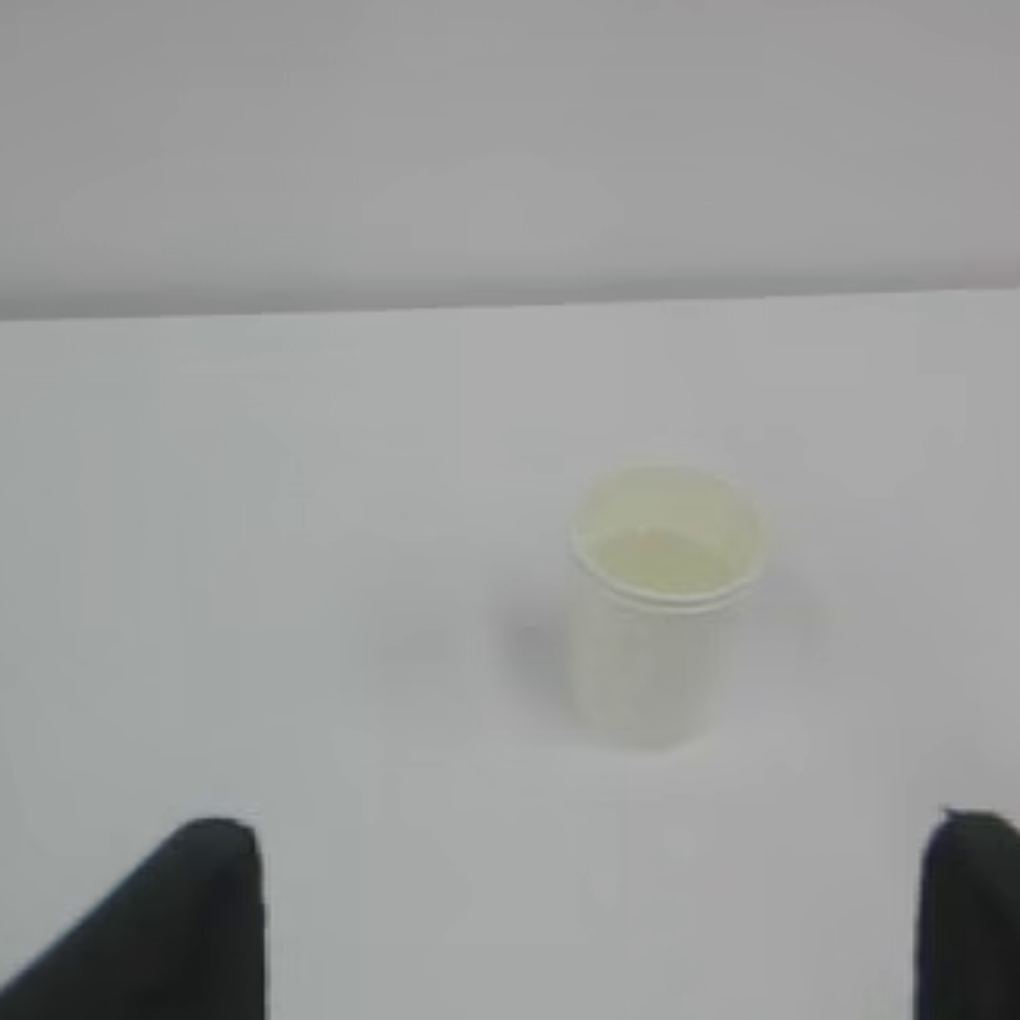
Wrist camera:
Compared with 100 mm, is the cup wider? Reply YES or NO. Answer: NO
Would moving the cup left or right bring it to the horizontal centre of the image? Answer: Left
